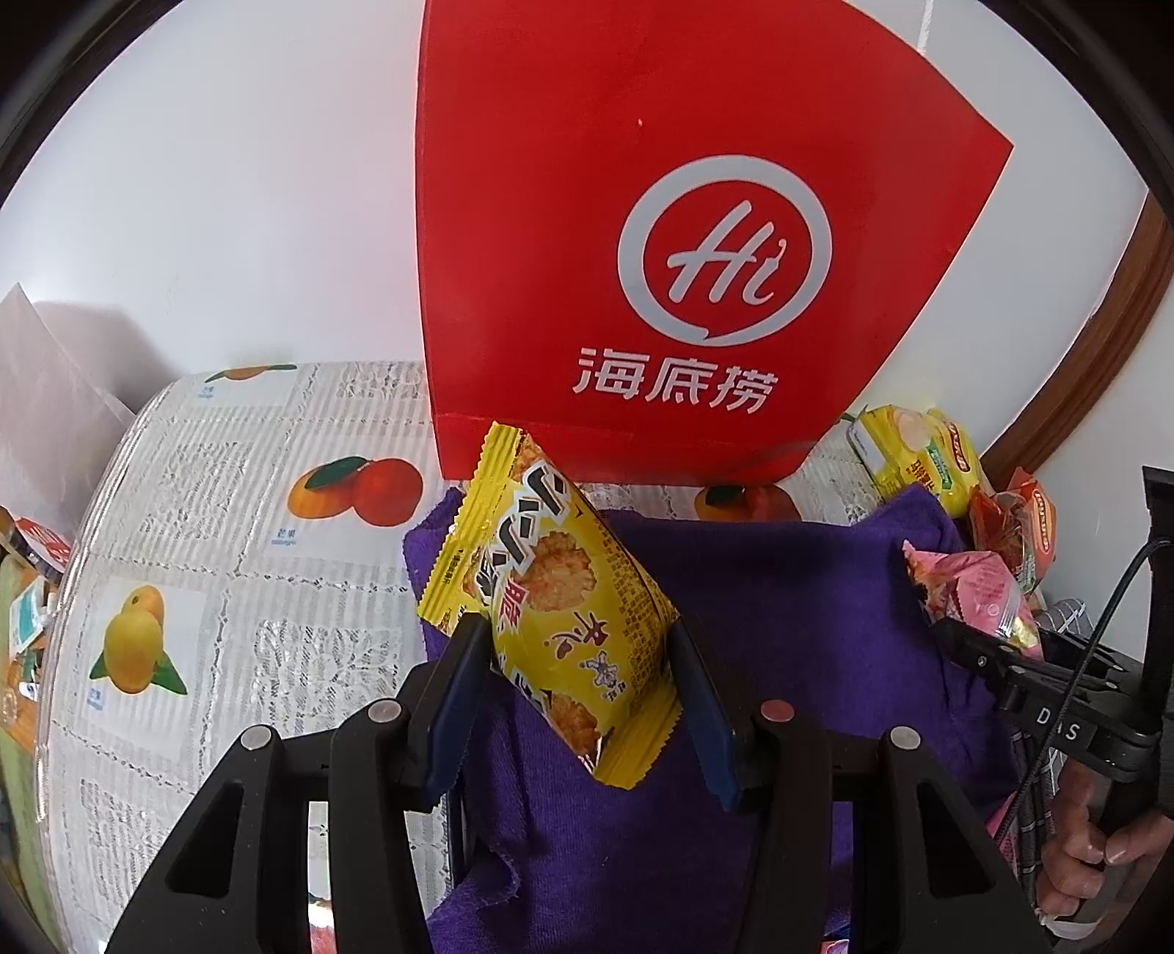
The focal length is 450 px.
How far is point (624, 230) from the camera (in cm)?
13.0
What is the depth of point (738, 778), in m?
0.061
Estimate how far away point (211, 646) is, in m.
0.163
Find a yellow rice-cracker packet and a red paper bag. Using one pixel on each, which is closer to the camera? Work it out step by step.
Yellow rice-cracker packet: pixel (580, 617), depth ≈ 9.4 cm
Red paper bag: pixel (687, 220), depth ≈ 12.6 cm
Depths: 9.4 < 12.6
Closer: yellow rice-cracker packet
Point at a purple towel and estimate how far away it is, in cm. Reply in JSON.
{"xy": [580, 862], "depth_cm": 14.4}
